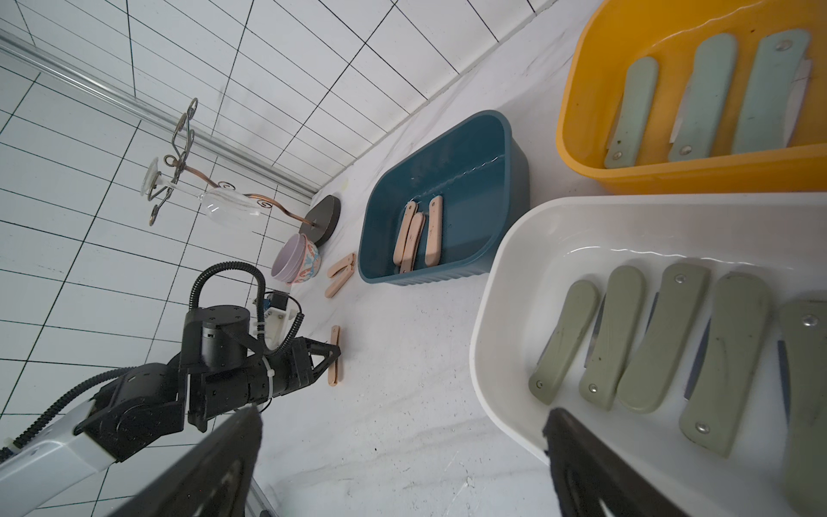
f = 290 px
Query: Is the yellow box at <633, 29> positioned less than 14 cm from the arm's fingertips?
[A] No [B] Yes
Result: A
